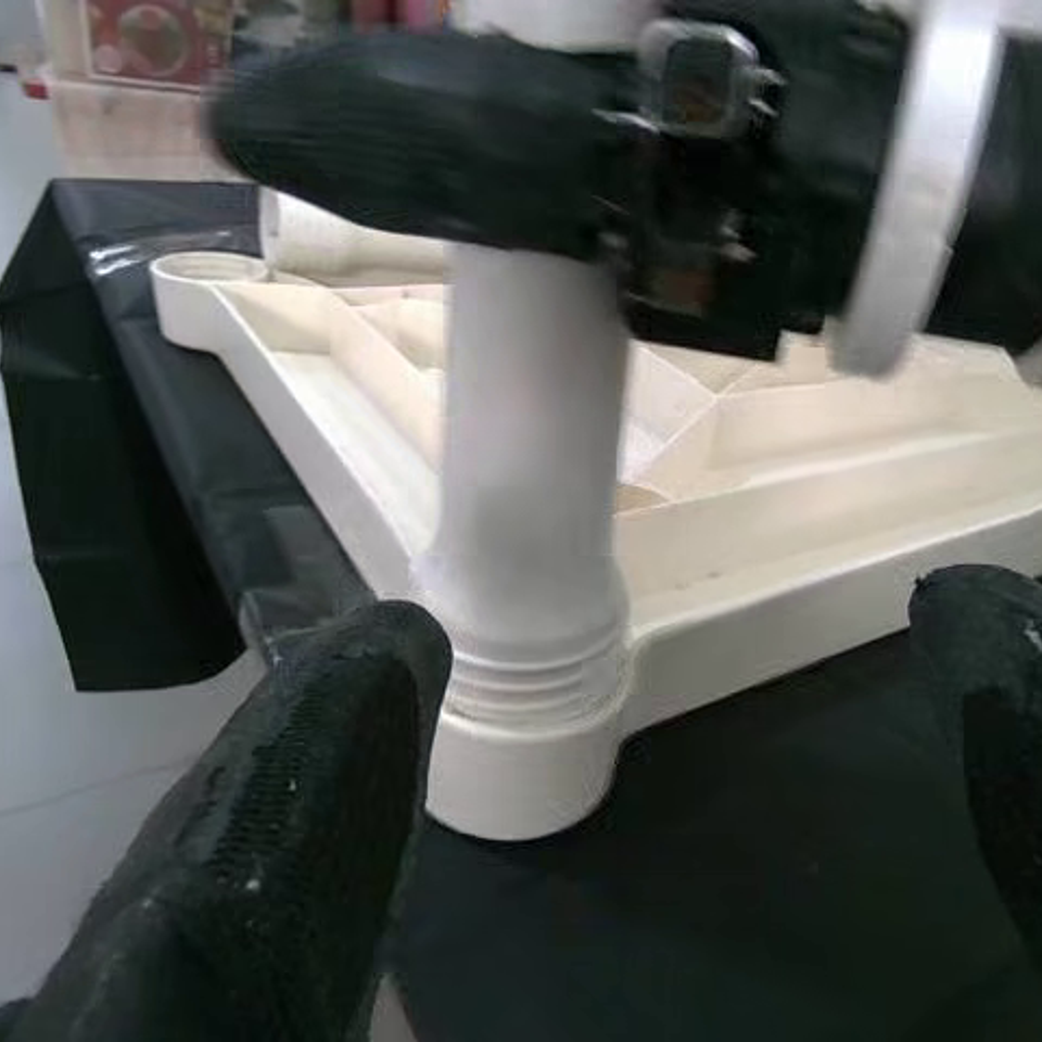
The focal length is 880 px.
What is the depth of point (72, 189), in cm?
61.4
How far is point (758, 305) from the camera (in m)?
0.122
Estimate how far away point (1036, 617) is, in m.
0.076
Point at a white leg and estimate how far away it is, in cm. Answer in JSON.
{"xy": [517, 576], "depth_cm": 18.4}
